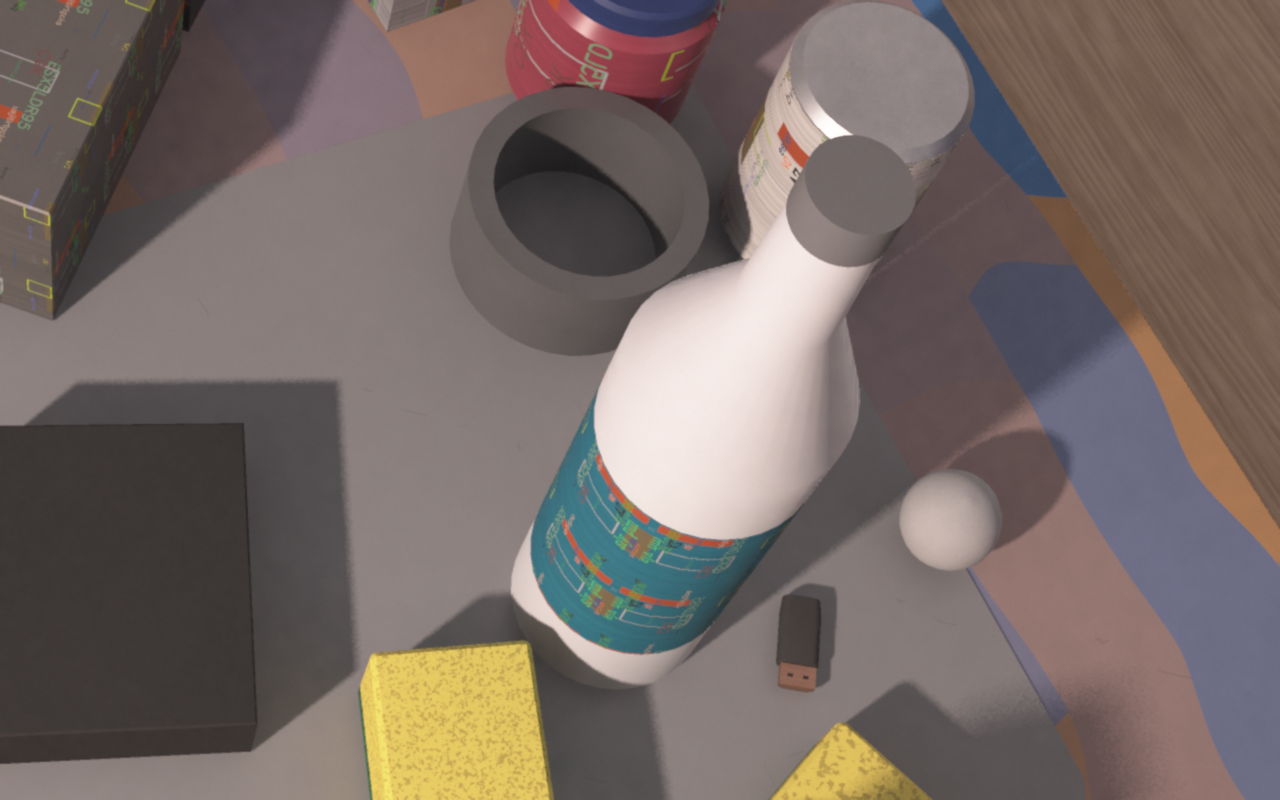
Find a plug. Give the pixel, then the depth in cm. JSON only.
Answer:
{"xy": [798, 642], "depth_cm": 81.7}

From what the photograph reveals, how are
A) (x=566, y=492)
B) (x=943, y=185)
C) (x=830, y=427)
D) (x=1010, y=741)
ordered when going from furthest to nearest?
(x=943, y=185) > (x=1010, y=741) > (x=566, y=492) > (x=830, y=427)

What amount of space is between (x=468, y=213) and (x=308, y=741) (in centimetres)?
21.0

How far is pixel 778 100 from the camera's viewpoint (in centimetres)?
82.3

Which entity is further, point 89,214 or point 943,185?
point 943,185

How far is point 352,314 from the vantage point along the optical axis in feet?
2.77

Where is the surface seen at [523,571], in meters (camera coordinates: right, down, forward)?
(-0.043, 0.063, 0.785)

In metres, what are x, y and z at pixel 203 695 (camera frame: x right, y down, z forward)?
(-0.148, 0.100, 0.730)

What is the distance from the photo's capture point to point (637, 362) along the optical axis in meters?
0.64

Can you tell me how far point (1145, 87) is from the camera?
1.96 m

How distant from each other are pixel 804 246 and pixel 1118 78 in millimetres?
1467

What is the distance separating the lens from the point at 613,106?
2.806 feet

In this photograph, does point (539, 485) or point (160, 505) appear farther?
point (539, 485)

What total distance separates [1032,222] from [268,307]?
335 millimetres

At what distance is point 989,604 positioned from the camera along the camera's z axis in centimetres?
85.3

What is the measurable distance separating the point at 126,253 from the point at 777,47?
0.988 feet

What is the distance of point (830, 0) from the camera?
0.97 meters

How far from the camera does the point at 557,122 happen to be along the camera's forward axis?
858 millimetres
